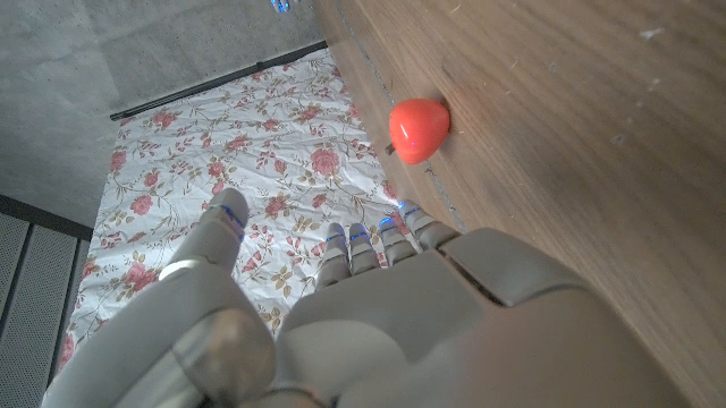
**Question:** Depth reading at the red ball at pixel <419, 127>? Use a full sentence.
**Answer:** From the lens, the red ball at pixel <419, 127> is about 23.7 centimetres away.

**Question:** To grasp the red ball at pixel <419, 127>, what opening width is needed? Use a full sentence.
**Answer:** The red ball at pixel <419, 127> is roughly 5.8 centimetres across.

